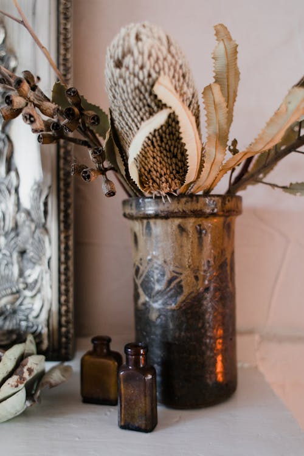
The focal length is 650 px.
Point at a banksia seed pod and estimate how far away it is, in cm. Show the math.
Pixel: (143, 103)
Opposite edges: (136, 24), (165, 192)
Span in the image = √((165 − 136)² + (192 − 24)²) = 170 px
Real span ≈ 13.5 cm
Distance = focal length × real span / span in the image = 650 × 13.5 / 170 = 51.6 cm
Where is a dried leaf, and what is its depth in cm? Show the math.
Pixel: (185, 127)
Opposite edges: (165, 76), (197, 176)
Span in the image = √((197 − 165)² + (176 − 76)²) = 105 px
Real span ≈ 8.0 cm
Distance = focal length × real span / span in the image = 650 × 8.0 / 105 = 49.5 cm
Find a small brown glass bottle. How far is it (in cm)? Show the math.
Pixel: (137, 391)
Opposite edges: (135, 342), (138, 430)
Span in the image = √((138 − 135)² + (430 − 342)²) = 88 px
Real span ≈ 7.2 cm
Distance = focal length × real span / span in the image = 650 × 7.2 / 88 = 53.2 cm
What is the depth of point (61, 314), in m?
0.672
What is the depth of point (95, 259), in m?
0.727
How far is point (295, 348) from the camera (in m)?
0.720
